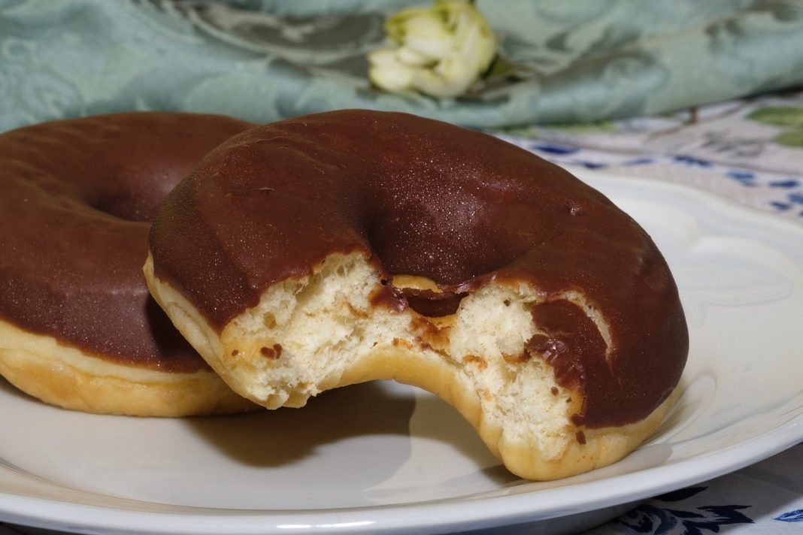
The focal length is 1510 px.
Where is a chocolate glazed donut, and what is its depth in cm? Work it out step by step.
Pixel: (426, 282)
Endpoints: (162, 206), (683, 358)
Span in the image = √((683 - 162)² + (358 - 206)²) = 543 px
True span ≈ 9.2 cm
Depth = focal length × true span / span in the image = 1510 × 9.2 / 543 = 25.6 cm
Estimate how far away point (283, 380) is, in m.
0.249
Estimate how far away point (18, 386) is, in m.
0.278
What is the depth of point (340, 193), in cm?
26.1
